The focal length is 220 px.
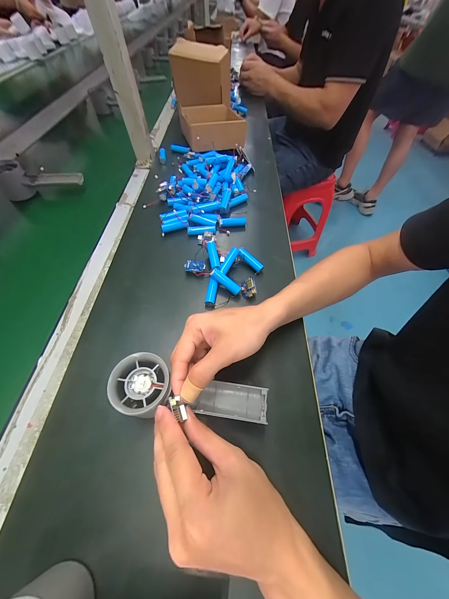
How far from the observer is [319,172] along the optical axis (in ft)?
3.074

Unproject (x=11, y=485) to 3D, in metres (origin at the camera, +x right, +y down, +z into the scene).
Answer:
(-0.206, 0.180, 0.210)

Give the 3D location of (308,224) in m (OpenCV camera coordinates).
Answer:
(0.572, -0.510, 1.483)

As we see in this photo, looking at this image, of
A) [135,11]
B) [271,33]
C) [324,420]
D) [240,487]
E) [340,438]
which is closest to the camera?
[240,487]

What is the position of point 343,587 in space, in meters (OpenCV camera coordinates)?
(0.086, 0.207, 0.157)

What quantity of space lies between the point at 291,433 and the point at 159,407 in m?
0.376

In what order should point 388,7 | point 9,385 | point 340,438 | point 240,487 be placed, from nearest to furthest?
point 240,487, point 340,438, point 388,7, point 9,385

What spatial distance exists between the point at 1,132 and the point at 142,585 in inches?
77.21

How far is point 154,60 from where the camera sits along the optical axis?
3.113ft

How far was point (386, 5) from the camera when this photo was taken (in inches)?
20.20

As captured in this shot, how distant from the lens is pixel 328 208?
4.076ft

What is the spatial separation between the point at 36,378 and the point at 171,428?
20.2cm

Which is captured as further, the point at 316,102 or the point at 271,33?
the point at 271,33

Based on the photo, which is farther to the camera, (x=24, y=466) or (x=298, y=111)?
(x=298, y=111)

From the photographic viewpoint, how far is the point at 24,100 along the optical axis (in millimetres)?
1183

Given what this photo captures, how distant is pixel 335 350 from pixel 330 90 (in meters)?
0.831

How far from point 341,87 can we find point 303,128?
161mm

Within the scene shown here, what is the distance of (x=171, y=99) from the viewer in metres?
0.679

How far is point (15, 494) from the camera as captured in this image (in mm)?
207

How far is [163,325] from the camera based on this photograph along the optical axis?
20.50 inches

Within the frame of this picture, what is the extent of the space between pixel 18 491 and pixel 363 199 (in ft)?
6.374

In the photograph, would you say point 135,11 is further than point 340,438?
Yes

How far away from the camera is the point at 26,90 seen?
1.135 m
